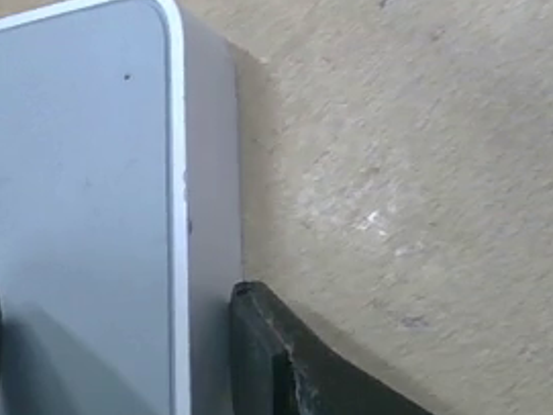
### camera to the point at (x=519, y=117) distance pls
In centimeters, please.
14.6 centimeters.

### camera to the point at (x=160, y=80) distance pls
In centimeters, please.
14.4 centimeters.

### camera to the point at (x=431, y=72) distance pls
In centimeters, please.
15.3 centimeters.

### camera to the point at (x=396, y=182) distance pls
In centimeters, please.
15.1 centimeters.

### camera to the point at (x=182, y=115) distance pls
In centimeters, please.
14.2 centimeters.

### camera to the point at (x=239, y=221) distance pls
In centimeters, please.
15.7 centimeters.

